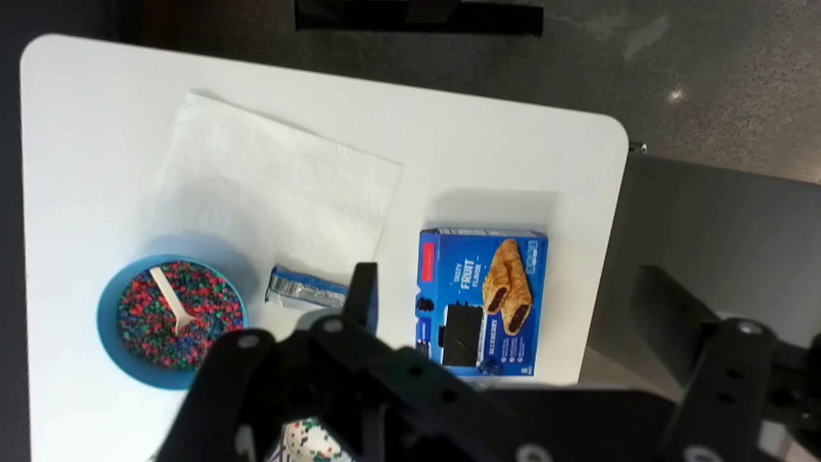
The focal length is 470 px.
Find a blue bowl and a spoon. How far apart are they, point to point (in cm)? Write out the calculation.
Blue bowl: pixel (155, 376), depth ≈ 59.0 cm
Spoon: pixel (183, 318), depth ≈ 60.0 cm
Gap across the image ≈ 7.7 cm
Depth gap = 60.0 − 59.0 = 1.0 cm
Distance = √(gap across the image² + depth gap²) = √(7.7² + 1.0²) = 7.8 cm
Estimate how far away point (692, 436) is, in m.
0.073
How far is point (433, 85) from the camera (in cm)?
130.9
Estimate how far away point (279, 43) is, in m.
1.255
